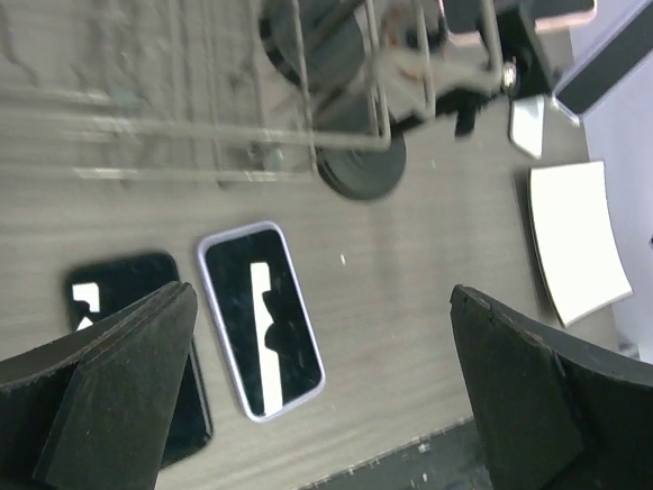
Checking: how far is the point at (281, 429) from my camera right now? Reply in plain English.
From the lens, the point at (281, 429) is about 14.4 inches away.
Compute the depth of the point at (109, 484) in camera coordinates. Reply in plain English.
From where the picture was taken, the point at (109, 484) is about 3.6 inches away.
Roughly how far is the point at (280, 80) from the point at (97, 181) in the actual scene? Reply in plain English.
Straight-line distance, the point at (280, 80) to the point at (97, 181): 7.3 inches.
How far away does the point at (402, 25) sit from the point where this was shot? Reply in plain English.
The picture puts the point at (402, 25) at a depth of 19.2 inches.
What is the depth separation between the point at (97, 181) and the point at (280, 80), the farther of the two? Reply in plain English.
Depth-wise, the point at (280, 80) exceeds the point at (97, 181) by 3.6 inches.
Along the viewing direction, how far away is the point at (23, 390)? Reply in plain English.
From the viewpoint of this photo, the point at (23, 390) is 2.6 inches away.
